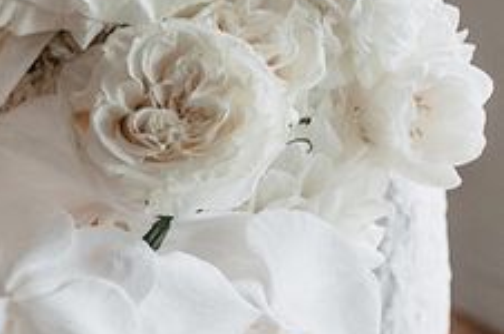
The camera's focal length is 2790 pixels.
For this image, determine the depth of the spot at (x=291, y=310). About 922 mm
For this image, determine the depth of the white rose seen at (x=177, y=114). About 906 mm
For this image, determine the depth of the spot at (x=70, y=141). About 925 mm
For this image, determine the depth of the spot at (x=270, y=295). About 917 mm
